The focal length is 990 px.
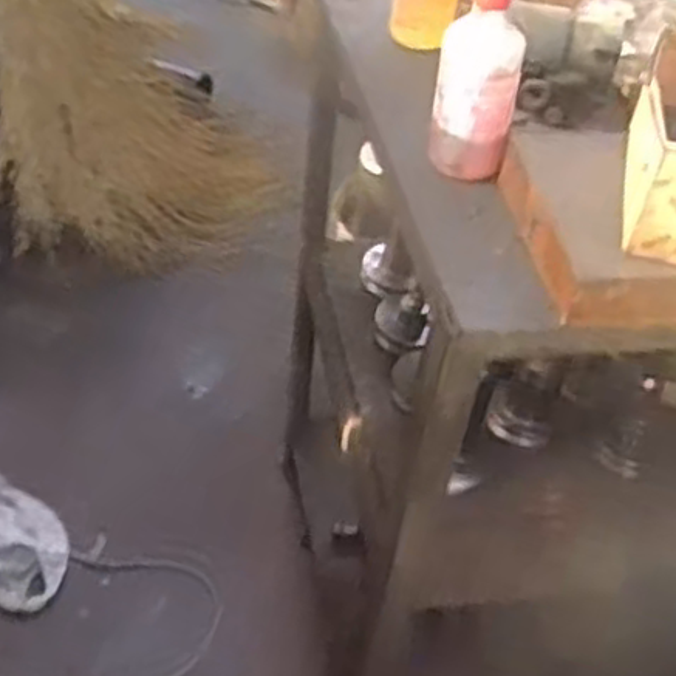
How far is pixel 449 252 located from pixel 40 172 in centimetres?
130.7

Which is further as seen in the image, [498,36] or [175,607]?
[175,607]

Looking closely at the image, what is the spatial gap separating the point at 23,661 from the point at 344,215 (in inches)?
36.40

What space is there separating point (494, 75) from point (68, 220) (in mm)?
1340

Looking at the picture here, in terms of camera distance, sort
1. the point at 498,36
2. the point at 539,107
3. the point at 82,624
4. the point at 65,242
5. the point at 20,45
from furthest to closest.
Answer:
the point at 65,242
the point at 20,45
the point at 82,624
the point at 539,107
the point at 498,36

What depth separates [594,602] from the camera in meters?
1.36

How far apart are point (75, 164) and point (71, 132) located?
0.06m

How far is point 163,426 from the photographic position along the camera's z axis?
179.9 cm

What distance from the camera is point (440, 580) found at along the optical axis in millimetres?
1162

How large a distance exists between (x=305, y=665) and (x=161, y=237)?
0.99 metres

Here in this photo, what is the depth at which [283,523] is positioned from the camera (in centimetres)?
159.6

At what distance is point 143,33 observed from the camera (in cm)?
203.3

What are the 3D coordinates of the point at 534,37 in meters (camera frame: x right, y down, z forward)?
(0.174, -0.266, 0.909)

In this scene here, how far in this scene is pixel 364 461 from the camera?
1194mm

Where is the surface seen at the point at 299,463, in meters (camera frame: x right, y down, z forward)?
(-0.063, 0.204, 1.596)

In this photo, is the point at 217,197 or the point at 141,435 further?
the point at 217,197

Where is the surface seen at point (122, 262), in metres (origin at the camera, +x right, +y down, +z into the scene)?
(-0.440, -0.154, 2.022)

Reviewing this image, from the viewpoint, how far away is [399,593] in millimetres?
1144

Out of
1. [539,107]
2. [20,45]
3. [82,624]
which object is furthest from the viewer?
[20,45]

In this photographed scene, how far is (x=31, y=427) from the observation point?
5.861 feet

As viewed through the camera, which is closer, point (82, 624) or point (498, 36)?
point (498, 36)

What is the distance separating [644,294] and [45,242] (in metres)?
1.50

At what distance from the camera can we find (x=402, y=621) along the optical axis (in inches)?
53.70
